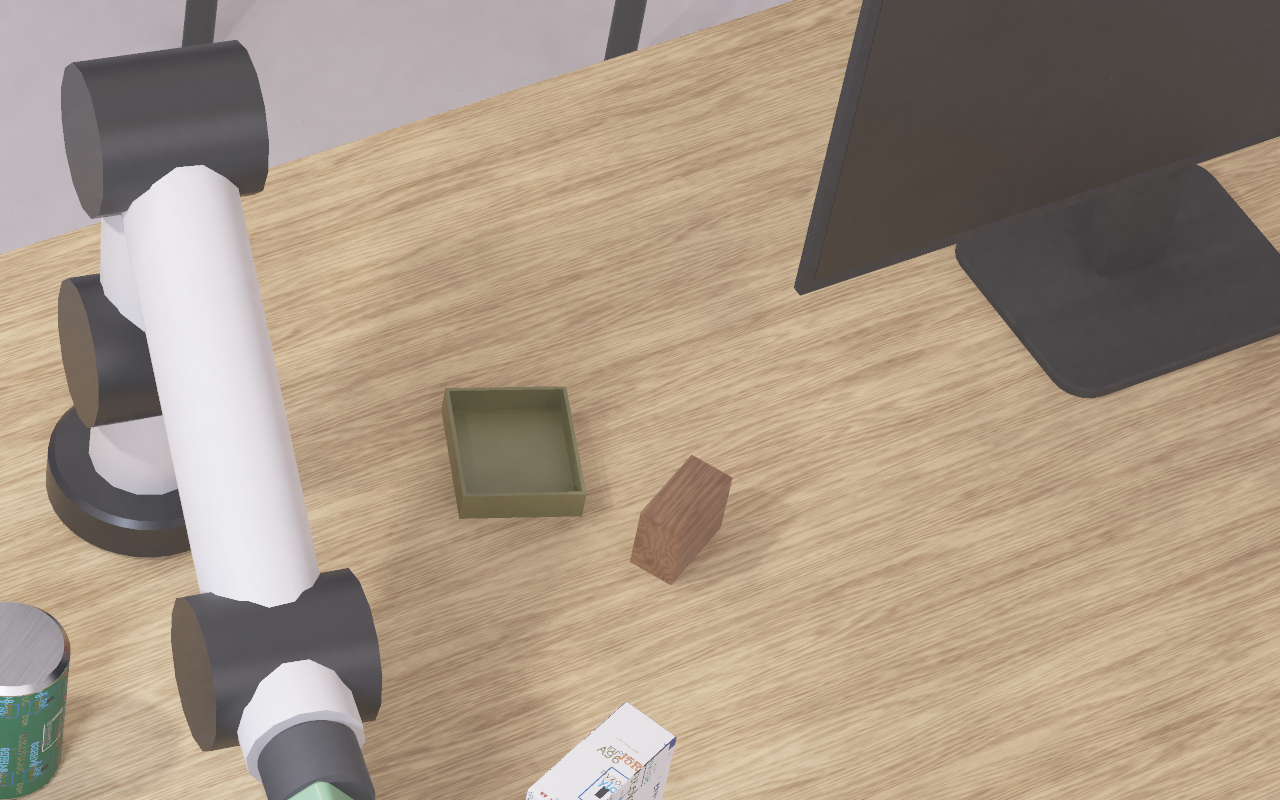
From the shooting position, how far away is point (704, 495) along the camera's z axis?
10.451 ft

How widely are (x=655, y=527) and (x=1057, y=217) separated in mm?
465

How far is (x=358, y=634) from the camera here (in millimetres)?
2929

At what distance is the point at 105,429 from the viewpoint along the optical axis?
3110mm

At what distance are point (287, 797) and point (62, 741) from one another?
0.745 feet

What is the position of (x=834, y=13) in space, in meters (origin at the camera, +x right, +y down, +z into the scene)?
(0.143, -0.285, 3.594)

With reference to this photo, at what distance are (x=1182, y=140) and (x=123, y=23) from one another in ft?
4.527

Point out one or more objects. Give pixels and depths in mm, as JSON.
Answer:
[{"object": "tray", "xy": [513, 452], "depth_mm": 3251}]

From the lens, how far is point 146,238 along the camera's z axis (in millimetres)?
2949

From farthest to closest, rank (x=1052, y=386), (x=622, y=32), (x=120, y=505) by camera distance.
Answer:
(x=622, y=32), (x=1052, y=386), (x=120, y=505)

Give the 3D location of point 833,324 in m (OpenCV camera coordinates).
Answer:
(0.134, -0.052, 3.378)

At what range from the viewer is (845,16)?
11.789 ft

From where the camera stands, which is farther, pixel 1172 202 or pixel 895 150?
pixel 1172 202

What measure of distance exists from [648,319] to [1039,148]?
11.85 inches

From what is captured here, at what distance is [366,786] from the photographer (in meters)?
2.884

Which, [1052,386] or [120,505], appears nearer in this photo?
[120,505]

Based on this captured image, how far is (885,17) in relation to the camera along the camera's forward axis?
3057 millimetres

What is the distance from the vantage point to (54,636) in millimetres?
2951
